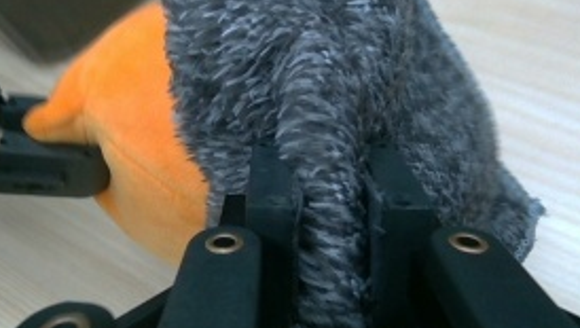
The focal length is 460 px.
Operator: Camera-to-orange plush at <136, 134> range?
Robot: 11.8 cm.
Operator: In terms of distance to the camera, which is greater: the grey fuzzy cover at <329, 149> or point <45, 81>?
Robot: Point <45, 81>.
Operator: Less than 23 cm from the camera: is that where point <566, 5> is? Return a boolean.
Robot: False
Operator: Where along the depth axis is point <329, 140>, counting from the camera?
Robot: 7.9 cm.
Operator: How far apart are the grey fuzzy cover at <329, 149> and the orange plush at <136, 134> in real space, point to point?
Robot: 6.1 cm.
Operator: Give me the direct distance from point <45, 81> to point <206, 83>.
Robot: 25.0 cm.
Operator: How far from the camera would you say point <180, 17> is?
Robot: 8.5 cm.
